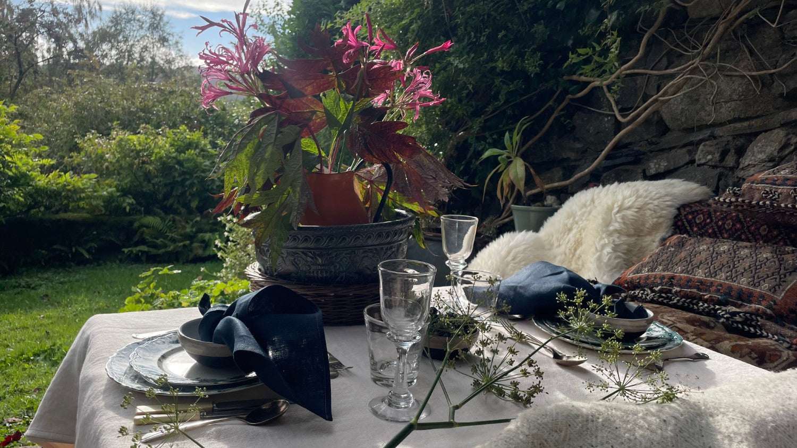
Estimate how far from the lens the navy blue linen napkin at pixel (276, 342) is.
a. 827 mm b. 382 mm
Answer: a.
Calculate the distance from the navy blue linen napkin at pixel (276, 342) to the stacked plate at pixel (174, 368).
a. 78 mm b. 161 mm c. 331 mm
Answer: b.
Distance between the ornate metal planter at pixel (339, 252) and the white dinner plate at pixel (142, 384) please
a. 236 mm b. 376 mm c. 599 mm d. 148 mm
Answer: b.
